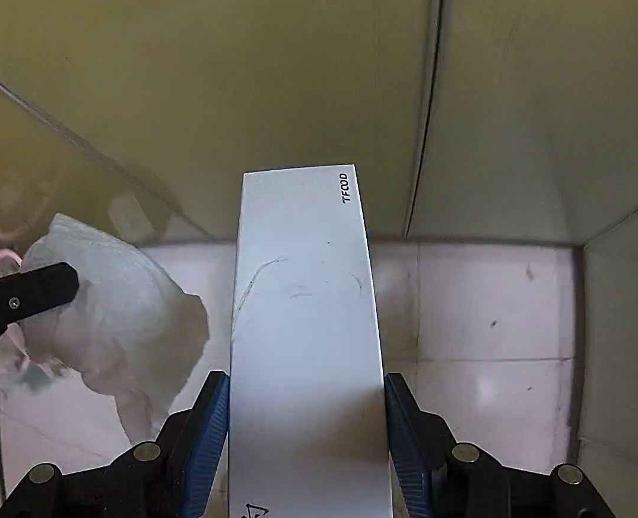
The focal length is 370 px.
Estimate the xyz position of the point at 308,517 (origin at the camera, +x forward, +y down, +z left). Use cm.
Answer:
(8.6, 7.4, 0.2)

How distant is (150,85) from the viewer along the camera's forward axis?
246 mm

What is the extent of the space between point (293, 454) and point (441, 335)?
0.53 m

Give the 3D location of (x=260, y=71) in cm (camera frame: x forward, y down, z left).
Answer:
(24.2, -13.9, 4.1)

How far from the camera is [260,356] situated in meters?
0.11

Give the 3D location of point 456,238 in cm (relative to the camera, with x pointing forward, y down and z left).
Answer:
(58.3, -3.7, -23.1)

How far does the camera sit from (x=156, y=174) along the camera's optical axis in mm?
399

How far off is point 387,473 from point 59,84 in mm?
342

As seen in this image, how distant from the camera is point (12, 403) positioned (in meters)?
0.70

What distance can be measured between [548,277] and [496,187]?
29.7 centimetres

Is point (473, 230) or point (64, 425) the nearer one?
point (473, 230)

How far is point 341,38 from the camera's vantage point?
0.686ft

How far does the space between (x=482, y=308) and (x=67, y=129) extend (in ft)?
2.11

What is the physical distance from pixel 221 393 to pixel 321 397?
0.099 ft

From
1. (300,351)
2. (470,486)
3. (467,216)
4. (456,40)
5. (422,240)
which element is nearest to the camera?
(470,486)

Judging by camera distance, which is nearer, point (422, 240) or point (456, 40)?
point (456, 40)

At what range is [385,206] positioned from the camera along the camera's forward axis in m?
0.48

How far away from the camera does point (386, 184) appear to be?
1.360 feet

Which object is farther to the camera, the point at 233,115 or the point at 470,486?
the point at 233,115

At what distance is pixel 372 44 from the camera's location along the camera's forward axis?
0.21 metres

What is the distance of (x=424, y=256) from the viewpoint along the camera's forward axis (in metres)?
0.62

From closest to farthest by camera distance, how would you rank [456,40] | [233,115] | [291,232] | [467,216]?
[291,232]
[456,40]
[233,115]
[467,216]

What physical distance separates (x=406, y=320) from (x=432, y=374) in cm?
10.2
